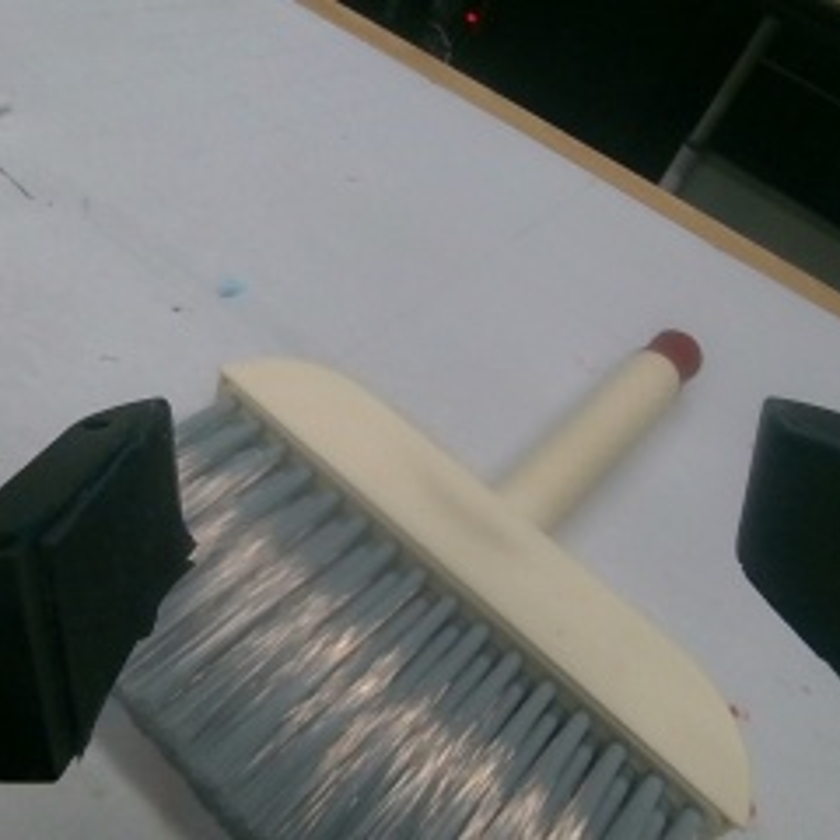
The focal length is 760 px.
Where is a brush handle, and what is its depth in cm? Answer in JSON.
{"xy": [547, 481], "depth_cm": 23.7}
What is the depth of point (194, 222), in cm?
28.3
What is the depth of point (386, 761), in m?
0.155
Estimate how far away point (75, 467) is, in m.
0.079
